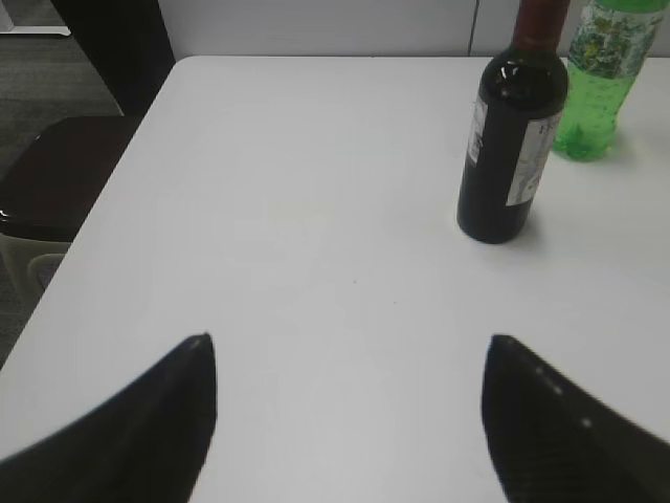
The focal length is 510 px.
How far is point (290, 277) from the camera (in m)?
0.416
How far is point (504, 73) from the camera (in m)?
0.340
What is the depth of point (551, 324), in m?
0.377
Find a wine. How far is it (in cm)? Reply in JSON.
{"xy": [511, 136], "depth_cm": 35.2}
